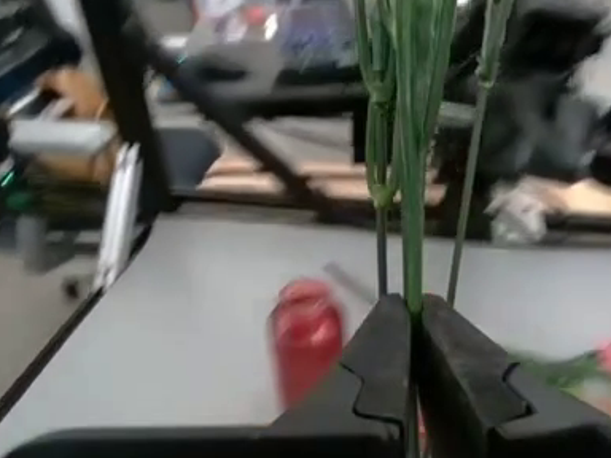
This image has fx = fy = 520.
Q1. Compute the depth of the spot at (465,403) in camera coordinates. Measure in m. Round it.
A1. 0.07 meters.

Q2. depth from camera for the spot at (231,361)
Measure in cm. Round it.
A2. 46 centimeters.

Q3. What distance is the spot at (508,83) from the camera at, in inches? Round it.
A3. 12 inches.

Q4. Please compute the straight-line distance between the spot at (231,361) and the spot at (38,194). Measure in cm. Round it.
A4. 42 centimeters.

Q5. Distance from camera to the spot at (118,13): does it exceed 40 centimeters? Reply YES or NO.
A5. YES.

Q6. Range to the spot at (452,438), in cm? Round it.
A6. 7 centimeters.

